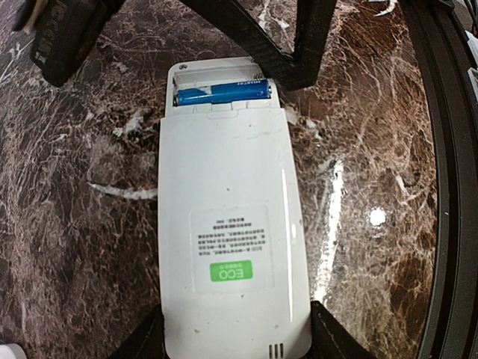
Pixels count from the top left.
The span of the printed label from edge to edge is 2.8 centimeters.
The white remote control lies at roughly 9.1 centimeters from the camera.
